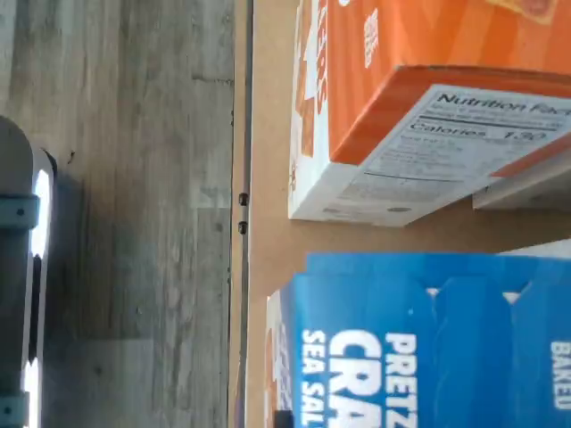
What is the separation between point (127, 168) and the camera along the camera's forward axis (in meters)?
1.044

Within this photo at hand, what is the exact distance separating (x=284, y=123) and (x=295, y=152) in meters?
0.045

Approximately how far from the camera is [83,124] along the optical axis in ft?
3.436

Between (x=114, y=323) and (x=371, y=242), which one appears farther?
(x=114, y=323)

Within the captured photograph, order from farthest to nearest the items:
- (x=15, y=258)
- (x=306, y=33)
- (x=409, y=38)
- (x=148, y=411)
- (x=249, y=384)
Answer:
(x=148, y=411) → (x=15, y=258) → (x=249, y=384) → (x=306, y=33) → (x=409, y=38)

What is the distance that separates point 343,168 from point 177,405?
882 mm

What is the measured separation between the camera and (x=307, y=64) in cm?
26.1

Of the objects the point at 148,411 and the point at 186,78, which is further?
the point at 186,78

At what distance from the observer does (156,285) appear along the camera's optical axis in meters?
1.014

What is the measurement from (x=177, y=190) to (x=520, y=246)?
0.806 meters

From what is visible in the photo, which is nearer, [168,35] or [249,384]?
[249,384]

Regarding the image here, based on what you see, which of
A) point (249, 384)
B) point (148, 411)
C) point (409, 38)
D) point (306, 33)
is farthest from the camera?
point (148, 411)

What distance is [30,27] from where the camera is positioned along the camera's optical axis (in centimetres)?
106.6

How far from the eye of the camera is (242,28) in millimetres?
1063

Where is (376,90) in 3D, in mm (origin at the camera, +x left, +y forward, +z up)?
(-21, 140, 34)

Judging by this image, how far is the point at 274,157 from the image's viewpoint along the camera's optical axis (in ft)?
1.095

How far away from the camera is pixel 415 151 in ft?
0.594

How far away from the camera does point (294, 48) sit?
0.344m

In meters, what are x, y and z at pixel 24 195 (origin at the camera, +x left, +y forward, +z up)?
(0.331, 0.668, 0.034)

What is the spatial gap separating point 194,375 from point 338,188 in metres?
0.836

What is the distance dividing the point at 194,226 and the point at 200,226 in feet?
0.033

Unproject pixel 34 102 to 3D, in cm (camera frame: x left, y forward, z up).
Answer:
(49.7, 104.1, 23.2)

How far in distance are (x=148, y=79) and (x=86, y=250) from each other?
357mm
